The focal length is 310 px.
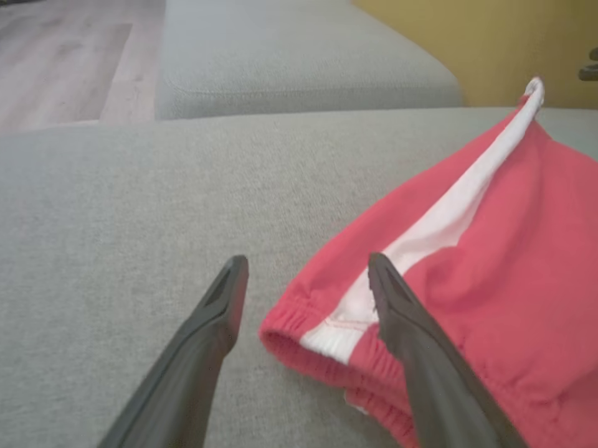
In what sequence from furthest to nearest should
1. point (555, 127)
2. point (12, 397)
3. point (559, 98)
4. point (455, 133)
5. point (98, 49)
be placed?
point (98, 49), point (559, 98), point (555, 127), point (455, 133), point (12, 397)

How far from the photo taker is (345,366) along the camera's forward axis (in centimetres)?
11.3

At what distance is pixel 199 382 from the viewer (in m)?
0.064

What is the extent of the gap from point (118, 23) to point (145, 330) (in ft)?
7.577

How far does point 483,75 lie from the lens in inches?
22.95

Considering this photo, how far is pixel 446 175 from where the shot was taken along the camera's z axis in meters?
0.207

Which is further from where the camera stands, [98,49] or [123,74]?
[98,49]

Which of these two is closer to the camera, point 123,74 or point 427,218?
point 427,218

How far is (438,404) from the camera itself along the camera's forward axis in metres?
0.058

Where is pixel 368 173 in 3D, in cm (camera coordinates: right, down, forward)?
(5.6, -4.1, 24.8)

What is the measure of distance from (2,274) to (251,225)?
0.146m

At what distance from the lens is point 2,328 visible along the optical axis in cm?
14.8

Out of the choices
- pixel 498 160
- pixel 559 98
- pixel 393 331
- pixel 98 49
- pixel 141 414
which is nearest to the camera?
pixel 141 414

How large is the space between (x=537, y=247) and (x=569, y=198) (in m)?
0.062

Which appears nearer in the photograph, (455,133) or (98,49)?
(455,133)

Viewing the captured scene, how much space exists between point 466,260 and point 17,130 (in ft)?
4.231

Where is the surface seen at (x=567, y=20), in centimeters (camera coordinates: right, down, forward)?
(42.5, -32.5, 46.0)

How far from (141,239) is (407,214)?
164 millimetres

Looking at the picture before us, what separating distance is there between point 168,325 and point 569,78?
739mm

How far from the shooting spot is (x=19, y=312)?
154mm

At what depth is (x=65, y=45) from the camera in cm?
151.1

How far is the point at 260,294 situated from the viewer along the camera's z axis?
16.6 centimetres

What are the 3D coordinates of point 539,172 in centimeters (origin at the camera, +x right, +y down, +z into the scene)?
(16.9, -3.6, 20.7)
